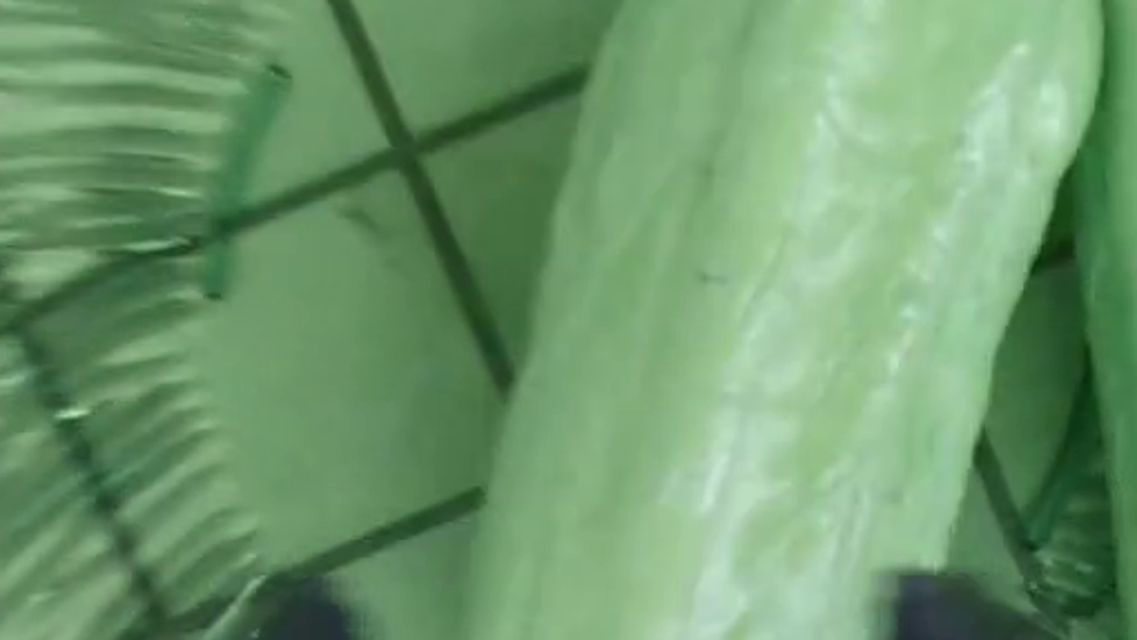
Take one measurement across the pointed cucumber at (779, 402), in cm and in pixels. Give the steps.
Physical span: about 4.4 cm
Edges: (532, 319), (969, 466)
Span in the image = sqrt((969 - 532)^2 + (466 - 319)^2) = 461 px
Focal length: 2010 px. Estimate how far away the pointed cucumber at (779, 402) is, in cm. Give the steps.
Distance from the camera = focal length * physical span / span in the image = 2010 * 4.4 / 461 = 19.2 cm
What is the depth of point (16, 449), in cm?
22.1
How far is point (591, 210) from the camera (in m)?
0.194
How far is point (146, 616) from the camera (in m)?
0.225
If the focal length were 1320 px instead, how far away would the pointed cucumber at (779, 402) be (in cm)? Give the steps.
Distance from the camera = focal length * physical span / span in the image = 1320 * 4.4 / 461 = 12.6 cm
